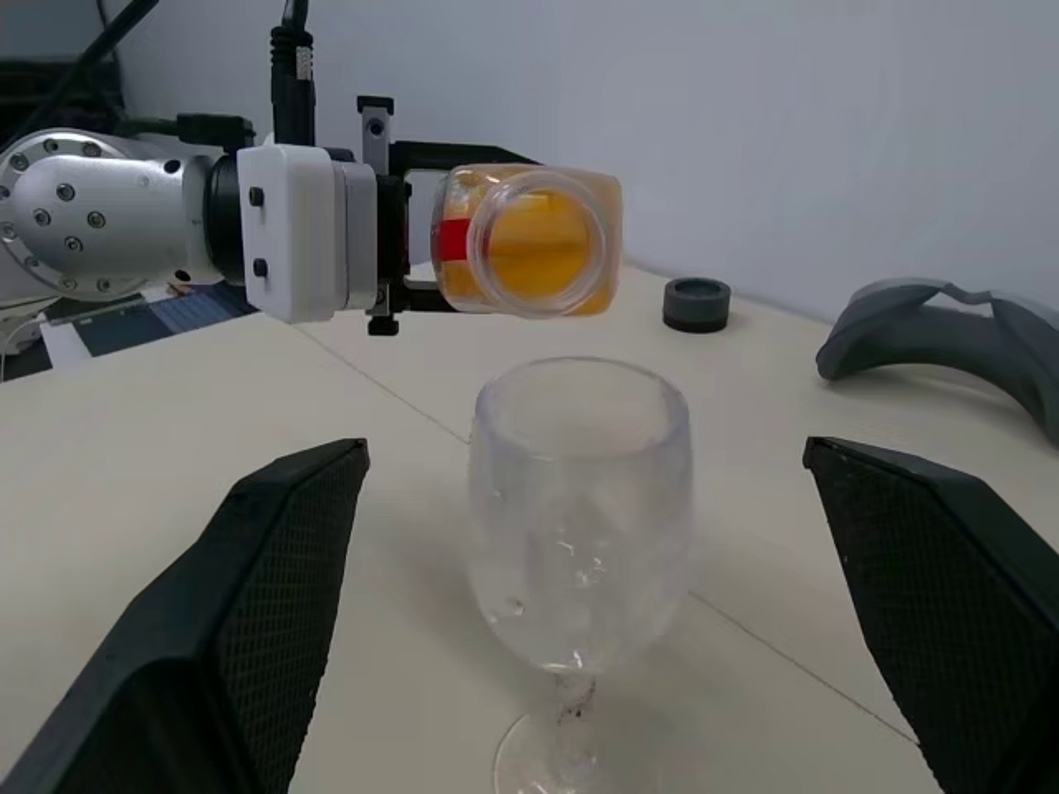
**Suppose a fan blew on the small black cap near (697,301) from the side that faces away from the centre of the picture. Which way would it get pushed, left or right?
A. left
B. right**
A

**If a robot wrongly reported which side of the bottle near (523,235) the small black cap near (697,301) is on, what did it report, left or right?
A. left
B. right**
A

